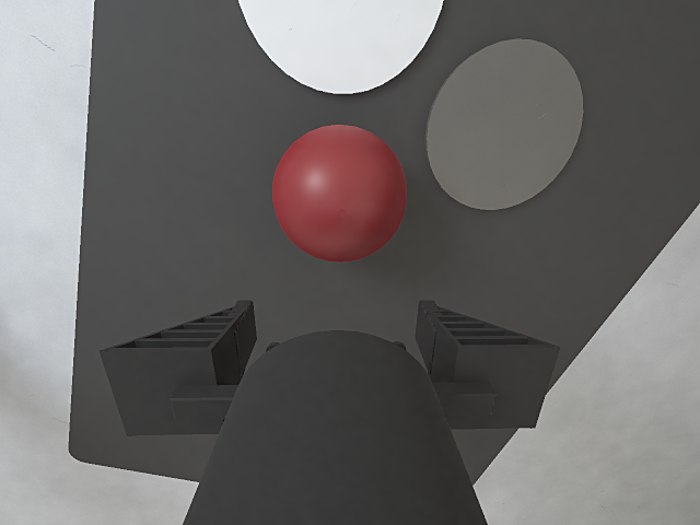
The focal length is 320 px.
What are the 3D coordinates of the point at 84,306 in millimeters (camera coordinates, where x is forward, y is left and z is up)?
(213, 180, -30)

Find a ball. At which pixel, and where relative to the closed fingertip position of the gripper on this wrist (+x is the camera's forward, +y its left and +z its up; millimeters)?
(339, 193), offset (-14, -2, 54)

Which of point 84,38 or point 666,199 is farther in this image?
point 666,199

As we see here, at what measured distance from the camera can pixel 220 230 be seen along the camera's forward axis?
19.7 cm

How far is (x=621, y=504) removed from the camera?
34.5 centimetres

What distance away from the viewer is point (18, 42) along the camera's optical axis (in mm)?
156

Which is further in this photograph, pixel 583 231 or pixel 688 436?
pixel 688 436

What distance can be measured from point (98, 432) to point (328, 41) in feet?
1.096

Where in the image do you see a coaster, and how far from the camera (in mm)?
[504,124], 178 mm

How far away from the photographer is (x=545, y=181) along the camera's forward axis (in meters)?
0.192

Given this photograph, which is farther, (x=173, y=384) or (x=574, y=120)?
(x=574, y=120)

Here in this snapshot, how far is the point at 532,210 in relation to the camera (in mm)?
203

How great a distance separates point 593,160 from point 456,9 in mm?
120

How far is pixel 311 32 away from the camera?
0.512ft

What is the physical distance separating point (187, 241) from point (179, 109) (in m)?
0.075

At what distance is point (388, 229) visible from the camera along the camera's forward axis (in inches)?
5.64

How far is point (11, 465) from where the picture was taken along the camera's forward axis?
27.1 centimetres

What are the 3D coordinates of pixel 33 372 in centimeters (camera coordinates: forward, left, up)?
(23.4, 23.5, -8.2)

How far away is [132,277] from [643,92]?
328 mm
